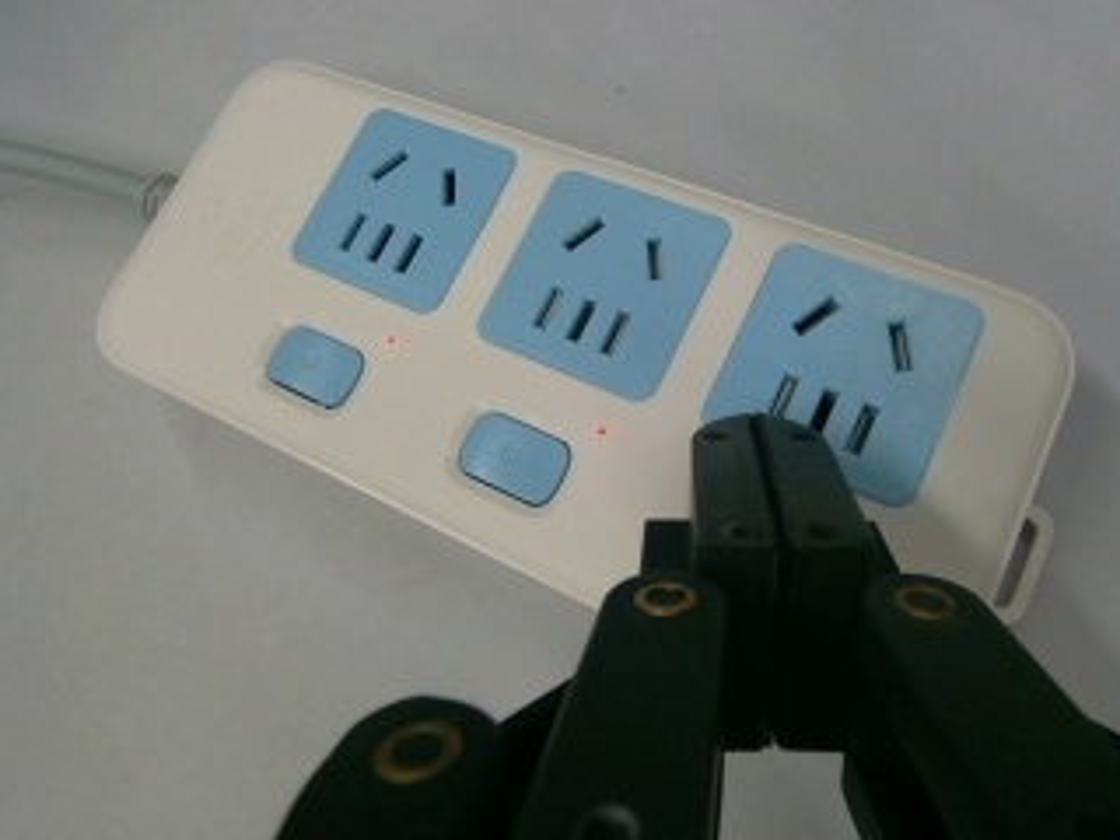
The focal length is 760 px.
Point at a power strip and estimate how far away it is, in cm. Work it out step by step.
Pixel: (456, 306)
Edges: (147, 232), (1044, 527)
Apparent span = sqrt((1044 - 147)^2 + (527 - 232)^2) = 944 px
Real span ≈ 17.6 cm
Depth = focal length * real span / apparent span = 760 * 17.6 / 944 = 14.2 cm
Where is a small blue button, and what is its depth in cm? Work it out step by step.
Pixel: (512, 456)
Edges: (500, 486), (530, 427)
Apparent span = sqrt((530 - 500)^2 + (486 - 427)^2) = 66 px
Real span ≈ 1.1 cm
Depth = focal length * real span / apparent span = 760 * 1.1 / 66 = 12.7 cm
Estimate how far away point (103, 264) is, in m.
0.185
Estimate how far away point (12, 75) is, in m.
0.209
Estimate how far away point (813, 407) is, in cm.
11.5
